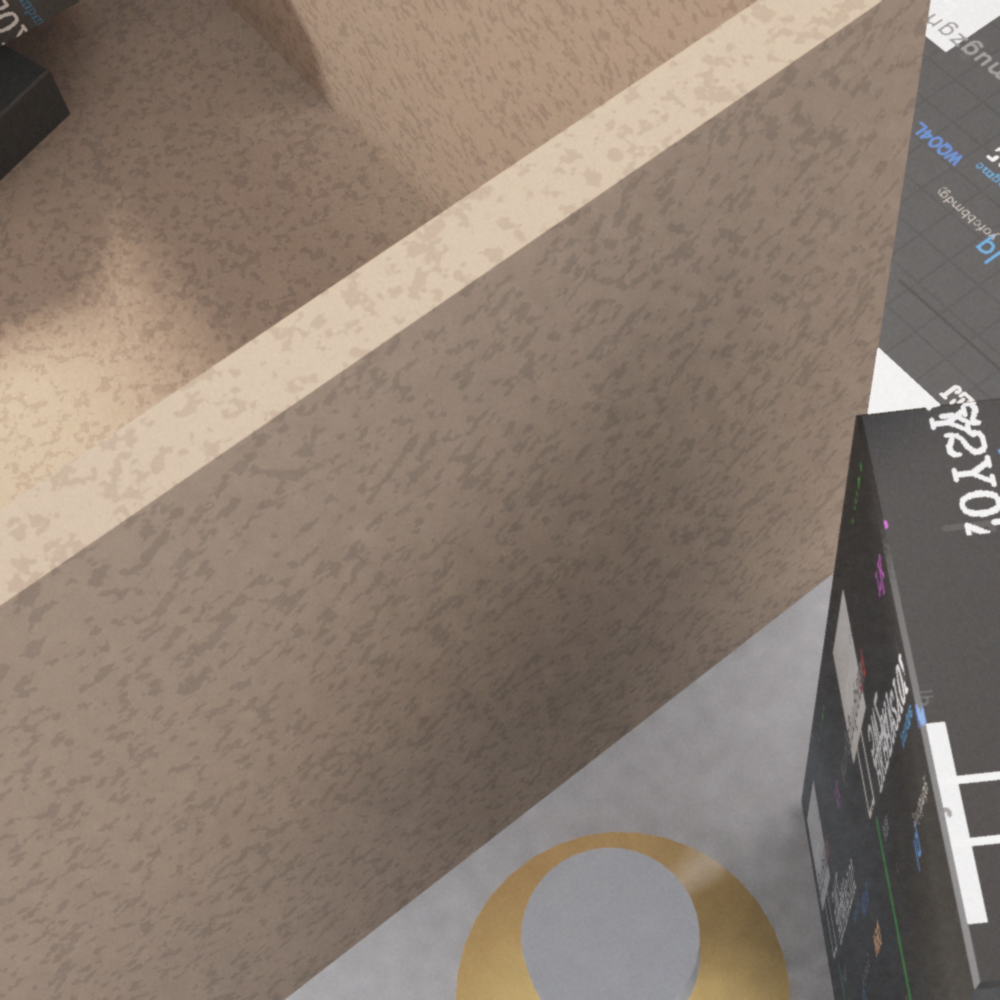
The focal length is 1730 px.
Query: distance camera the point at (x=338, y=241)
Result: 54.2 centimeters
Query: Not the pixel distance, the real one: how far is the point at (x=921, y=100) from the point at (x=490, y=993)?
Result: 118.2 centimeters
Query: does the point at (x=955, y=223) sit closer to the lens than the point at (x=490, y=993) does
True or false?
Result: false
Query: Can you tell how far the point at (x=921, y=100) is from the camera?
Result: 137.5 centimeters
Query: Range to the point at (x=419, y=886)?
Result: 43.7 centimeters
Query: How far into the scene is the point at (x=433, y=208), counting from the camera?
Result: 54.3 centimeters
